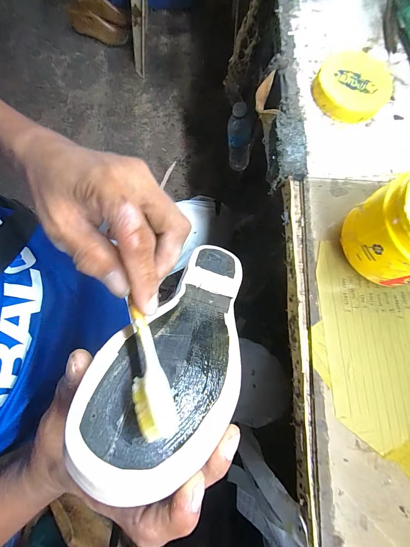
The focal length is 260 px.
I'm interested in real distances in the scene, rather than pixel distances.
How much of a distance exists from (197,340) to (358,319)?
182 millimetres

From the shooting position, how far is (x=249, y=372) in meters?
0.41

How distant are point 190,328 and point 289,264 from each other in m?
0.14

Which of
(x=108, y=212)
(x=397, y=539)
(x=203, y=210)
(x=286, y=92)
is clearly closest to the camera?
(x=108, y=212)

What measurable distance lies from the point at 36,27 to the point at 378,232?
1807 millimetres

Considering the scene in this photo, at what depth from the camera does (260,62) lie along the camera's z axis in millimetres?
506

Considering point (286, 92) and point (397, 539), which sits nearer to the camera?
point (397, 539)

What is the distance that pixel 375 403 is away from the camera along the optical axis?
25.8 cm

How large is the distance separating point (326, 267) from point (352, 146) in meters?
0.17

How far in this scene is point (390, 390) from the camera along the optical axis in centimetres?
26.1

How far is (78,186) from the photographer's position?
0.16 m

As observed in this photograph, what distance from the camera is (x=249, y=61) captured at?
516mm

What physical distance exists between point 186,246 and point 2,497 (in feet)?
1.41

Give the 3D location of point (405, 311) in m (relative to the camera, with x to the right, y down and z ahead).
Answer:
(0.208, 0.040, 0.276)

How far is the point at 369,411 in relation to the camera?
0.840ft

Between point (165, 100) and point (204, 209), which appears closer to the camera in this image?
point (204, 209)

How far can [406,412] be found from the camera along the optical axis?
25.8 centimetres

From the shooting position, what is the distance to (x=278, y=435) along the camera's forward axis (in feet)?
1.48

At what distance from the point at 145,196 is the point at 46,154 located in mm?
73

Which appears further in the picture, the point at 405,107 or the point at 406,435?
the point at 405,107

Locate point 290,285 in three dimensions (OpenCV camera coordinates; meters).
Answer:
(0.093, 0.013, 0.283)

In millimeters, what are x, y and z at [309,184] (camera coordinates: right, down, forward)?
(119, -102, 297)

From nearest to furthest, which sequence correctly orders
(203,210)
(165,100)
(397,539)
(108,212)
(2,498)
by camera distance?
(108,212)
(2,498)
(397,539)
(203,210)
(165,100)
